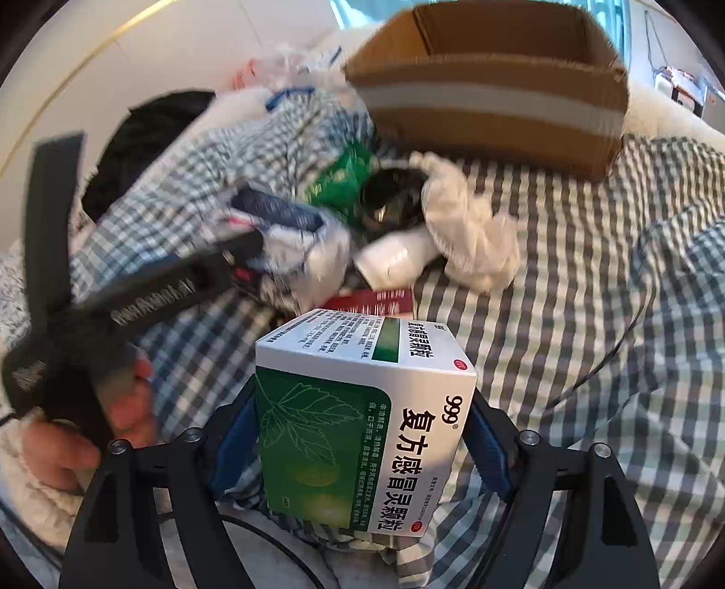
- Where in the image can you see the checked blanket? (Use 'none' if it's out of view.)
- x=567, y=270
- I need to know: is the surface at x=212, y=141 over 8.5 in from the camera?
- yes
